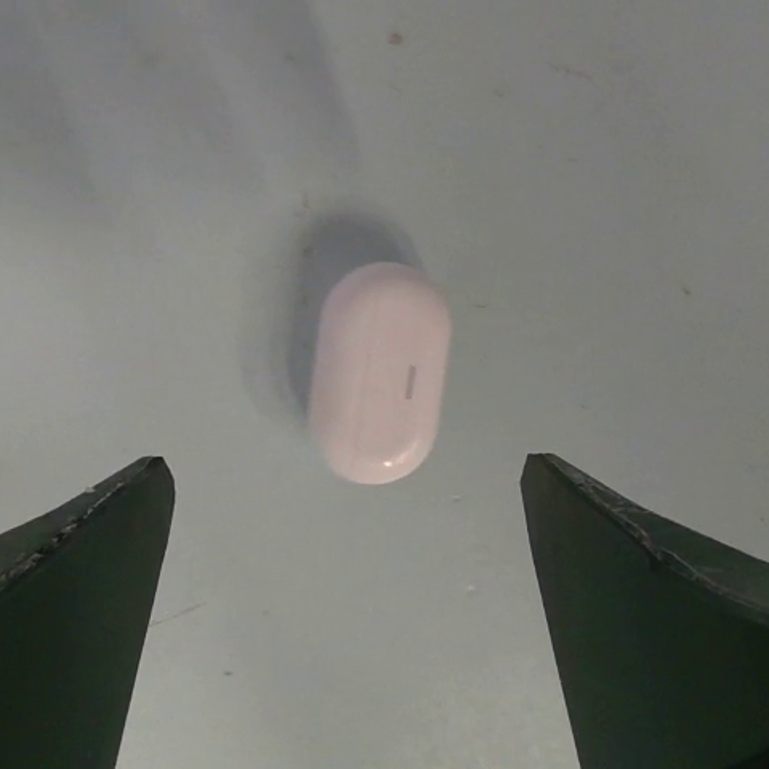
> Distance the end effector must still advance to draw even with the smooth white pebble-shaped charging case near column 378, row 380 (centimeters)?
Approx. 5.1 cm.
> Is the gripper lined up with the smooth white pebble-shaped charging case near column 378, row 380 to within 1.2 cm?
No.
